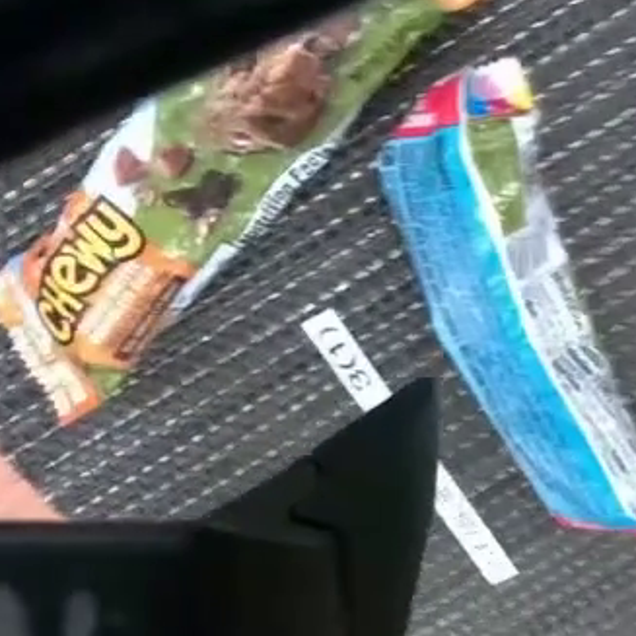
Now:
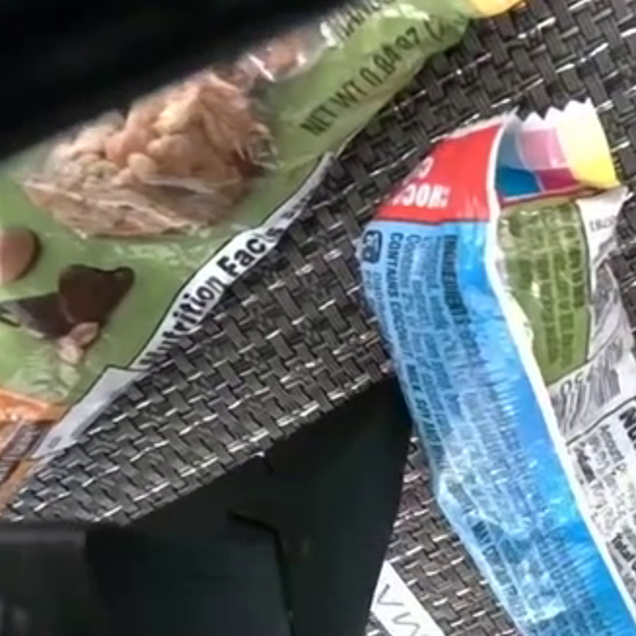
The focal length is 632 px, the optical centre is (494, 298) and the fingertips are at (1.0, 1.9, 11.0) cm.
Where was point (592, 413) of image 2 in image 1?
[532, 270]
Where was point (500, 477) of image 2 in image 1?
[475, 307]
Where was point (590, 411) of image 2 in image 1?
[531, 268]
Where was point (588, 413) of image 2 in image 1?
[530, 268]
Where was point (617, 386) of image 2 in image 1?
[547, 255]
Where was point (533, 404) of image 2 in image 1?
[495, 249]
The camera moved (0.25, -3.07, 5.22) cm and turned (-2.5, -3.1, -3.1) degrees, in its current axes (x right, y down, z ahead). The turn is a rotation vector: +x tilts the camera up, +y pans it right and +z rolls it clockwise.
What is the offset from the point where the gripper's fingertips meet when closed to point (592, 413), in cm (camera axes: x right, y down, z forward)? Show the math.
In image 1: (532, 270)
Lens distortion: small
With the camera's turn undone = (532, 270) rotated by (2.5, 3.1, 3.1) degrees = (569, 245)
Shift in y = 245 - 413 = -168 px
Pixels from centre = 245 - 298 = -53 px
Depth = (focal length · move down - pixels from centre · move ahead) / shift = (632 · (-3.07) - (-53) · 5.22) / (-168) = (-1940.24 - (-276.66)) / (-168) = -1663.58 / (-168) = 9.9 cm
Right of the camera = (x - centre x) · depth / focal length = (592 - 494) · 9.9 / 632 = 1.5 cm
Down from the camera = (y - centre y) · depth / focal length = (413 - 298) · 9.9 / 632 = 1.8 cm
From the fingertips = (right, down, depth) - fingertips = (1.5, 1.8, 9.9) - (1.0, 1.9, 11.0) = (0.5, -0.1, -1.1) cm
Between the fingers? yes
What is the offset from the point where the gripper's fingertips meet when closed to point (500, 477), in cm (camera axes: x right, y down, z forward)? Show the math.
In image 1: (475, 307)
Lens distortion: small
With the camera's turn undone = (475, 307) rotated by (2.5, 3.1, 3.1) degrees = (509, 279)
Shift in y = 279 - 477 = -198 px
Pixels from centre = 279 - 298 = -19 px
Depth = (focal length · move down - pixels from centre · move ahead) / shift = (632 · (-3.07) - (-19) · 5.22) / (-198) = (-1940.24 - (-99.18)) / (-198) = -1841.06 / (-198) = 9.3 cm
Right of the camera = (x - centre x) · depth / focal length = (500 - 494) · 9.3 / 632 = 0.1 cm
Down from the camera = (y - centre y) · depth / focal length = (477 - 298) · 9.3 / 632 = 2.6 cm
From the fingertips = (right, down, depth) - fingertips = (0.1, 2.6, 9.3) - (1.0, 1.9, 11.0) = (-0.9, 0.7, -1.7) cm
Between the fingers? yes
